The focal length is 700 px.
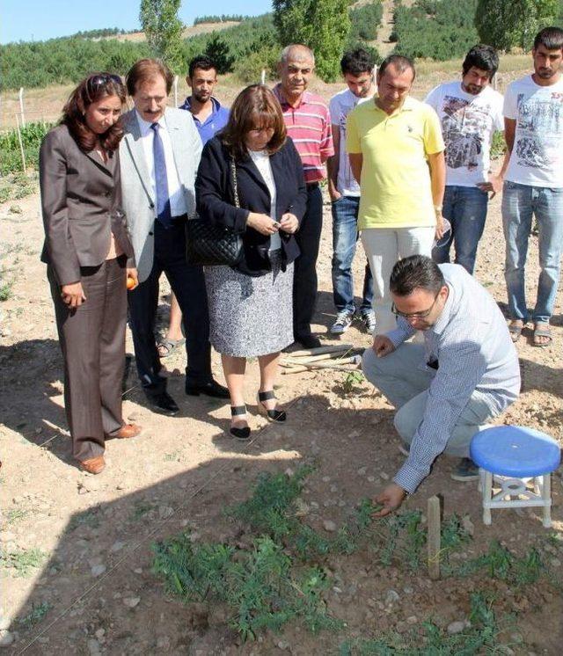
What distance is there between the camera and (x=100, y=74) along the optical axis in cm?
298

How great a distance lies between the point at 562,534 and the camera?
9.83 ft

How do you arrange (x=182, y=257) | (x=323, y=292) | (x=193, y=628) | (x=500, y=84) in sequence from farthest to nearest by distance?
1. (x=500, y=84)
2. (x=323, y=292)
3. (x=182, y=257)
4. (x=193, y=628)

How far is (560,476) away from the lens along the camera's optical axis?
3383 millimetres

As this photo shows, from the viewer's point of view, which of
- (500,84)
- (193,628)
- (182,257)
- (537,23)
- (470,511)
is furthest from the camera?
(537,23)

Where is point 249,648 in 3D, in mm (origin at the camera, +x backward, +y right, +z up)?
(-2561, -117, -1171)

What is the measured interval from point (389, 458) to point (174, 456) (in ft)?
3.63

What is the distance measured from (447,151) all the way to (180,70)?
25788 millimetres

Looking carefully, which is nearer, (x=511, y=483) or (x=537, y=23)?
(x=511, y=483)

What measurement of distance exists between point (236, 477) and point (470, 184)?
2.39 metres

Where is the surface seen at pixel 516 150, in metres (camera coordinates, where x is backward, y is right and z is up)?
(-4.43, 1.49, 1.12)

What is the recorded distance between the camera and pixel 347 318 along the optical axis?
497 cm

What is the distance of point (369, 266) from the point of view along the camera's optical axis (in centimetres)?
434

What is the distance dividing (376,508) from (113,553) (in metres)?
1.14

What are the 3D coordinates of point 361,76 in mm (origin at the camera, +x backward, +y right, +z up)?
(-4449, 511, 1599)

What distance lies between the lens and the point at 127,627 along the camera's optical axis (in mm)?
2643

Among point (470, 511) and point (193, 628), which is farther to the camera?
point (470, 511)

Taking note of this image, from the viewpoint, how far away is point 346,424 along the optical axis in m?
3.90

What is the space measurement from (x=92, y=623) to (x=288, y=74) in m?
3.07

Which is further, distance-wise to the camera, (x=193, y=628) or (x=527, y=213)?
(x=527, y=213)

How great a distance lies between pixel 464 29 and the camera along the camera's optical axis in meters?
52.8

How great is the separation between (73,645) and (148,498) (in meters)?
0.86

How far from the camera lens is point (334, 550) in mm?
2934
